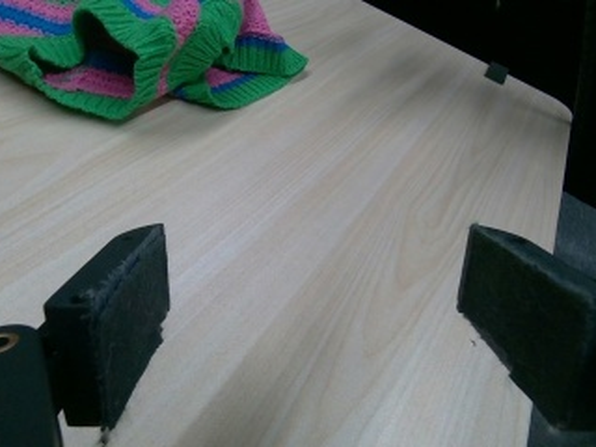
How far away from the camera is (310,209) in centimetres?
21.4

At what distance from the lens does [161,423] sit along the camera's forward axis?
5.05 inches

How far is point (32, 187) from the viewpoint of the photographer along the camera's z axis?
6.77 inches

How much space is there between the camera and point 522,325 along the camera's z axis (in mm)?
80

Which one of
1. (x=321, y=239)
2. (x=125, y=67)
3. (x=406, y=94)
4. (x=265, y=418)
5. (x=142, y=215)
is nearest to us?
(x=265, y=418)

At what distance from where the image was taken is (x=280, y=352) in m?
0.156

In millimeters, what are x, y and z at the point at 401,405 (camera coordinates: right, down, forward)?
(40, 70, 157)

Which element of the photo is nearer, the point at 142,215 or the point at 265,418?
the point at 265,418

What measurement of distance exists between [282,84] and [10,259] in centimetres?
20.5

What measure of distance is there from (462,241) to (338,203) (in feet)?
0.244

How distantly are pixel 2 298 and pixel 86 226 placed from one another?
4.2 cm

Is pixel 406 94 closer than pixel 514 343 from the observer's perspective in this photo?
No

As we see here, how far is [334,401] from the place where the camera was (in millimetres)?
150

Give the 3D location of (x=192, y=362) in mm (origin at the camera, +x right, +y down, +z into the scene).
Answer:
(-38, 50, 144)

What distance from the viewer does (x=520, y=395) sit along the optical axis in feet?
0.573

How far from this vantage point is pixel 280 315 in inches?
6.58

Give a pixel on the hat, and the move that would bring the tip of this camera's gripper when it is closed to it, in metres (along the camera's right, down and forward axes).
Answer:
(136, 43), offset (-0.082, -0.094, 0.076)

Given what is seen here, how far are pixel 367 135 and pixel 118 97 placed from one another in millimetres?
159
